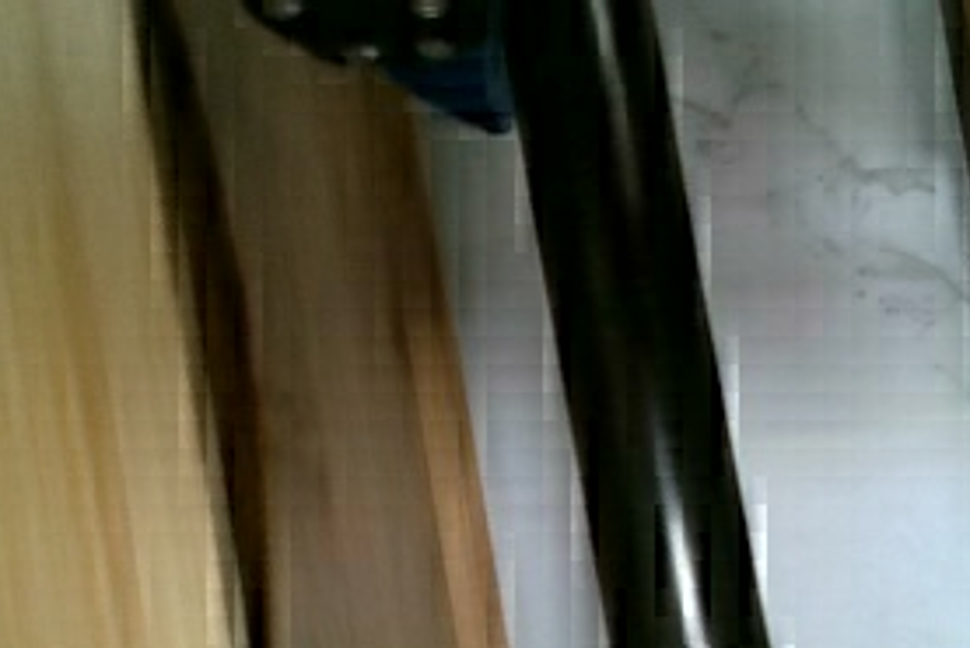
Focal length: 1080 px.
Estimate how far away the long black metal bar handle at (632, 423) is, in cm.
14.4
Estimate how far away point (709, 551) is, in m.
0.14
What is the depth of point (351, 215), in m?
0.19
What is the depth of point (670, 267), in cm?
14.0
